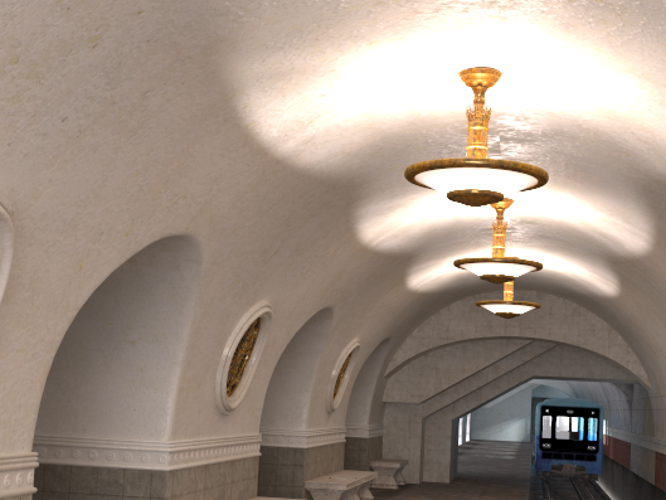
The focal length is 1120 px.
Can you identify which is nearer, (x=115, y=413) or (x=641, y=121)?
(x=641, y=121)

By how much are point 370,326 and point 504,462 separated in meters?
17.9

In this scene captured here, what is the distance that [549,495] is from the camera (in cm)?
3235

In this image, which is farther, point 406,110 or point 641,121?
point 406,110

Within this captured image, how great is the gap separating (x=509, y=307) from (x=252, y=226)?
812 cm

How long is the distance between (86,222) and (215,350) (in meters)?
3.95

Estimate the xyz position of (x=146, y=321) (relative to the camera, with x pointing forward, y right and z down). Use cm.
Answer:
(978, -162, 63)

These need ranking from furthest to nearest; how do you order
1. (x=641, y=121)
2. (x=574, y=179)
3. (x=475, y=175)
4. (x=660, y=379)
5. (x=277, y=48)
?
(x=660, y=379) > (x=574, y=179) > (x=641, y=121) > (x=475, y=175) > (x=277, y=48)

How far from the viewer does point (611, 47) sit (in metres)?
6.88

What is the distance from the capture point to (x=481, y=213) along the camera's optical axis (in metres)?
13.5

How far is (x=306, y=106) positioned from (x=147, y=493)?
3939 mm

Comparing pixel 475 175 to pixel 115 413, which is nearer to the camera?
pixel 475 175

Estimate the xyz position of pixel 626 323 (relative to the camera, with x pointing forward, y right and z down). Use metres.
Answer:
(19.20, 5.10, 1.27)

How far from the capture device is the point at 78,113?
601 centimetres

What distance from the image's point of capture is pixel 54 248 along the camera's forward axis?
6.76 metres

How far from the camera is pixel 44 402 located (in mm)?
10091

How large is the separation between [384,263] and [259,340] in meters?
3.22

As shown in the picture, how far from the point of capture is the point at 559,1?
6.38 metres

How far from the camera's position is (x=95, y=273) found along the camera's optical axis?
24.4 feet

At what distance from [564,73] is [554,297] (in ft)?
47.7

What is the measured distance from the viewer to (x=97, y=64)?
227 inches

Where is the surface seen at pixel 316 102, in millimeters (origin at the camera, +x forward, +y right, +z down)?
(7940, -113, -1036)

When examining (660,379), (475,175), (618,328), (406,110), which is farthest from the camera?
(618,328)
